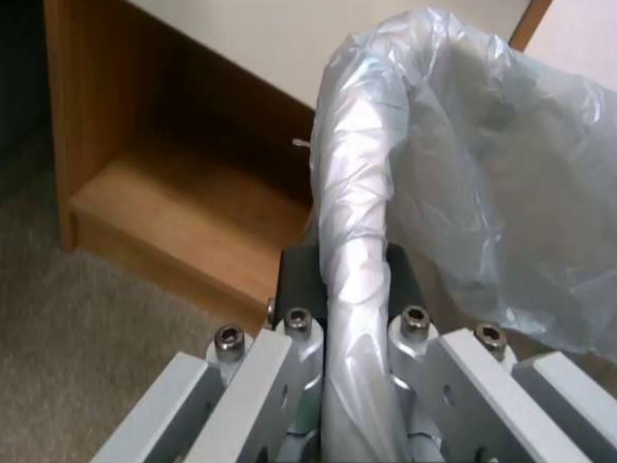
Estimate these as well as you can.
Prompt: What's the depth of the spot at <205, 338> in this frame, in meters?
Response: 0.488 m

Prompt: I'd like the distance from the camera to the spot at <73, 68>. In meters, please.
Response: 0.365 m

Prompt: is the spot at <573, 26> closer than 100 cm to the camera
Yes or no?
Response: yes

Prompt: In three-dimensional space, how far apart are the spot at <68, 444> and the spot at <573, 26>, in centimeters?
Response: 83.2 cm

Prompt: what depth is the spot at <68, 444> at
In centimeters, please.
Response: 36.2 cm

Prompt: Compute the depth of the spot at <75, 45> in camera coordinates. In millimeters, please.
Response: 356 mm

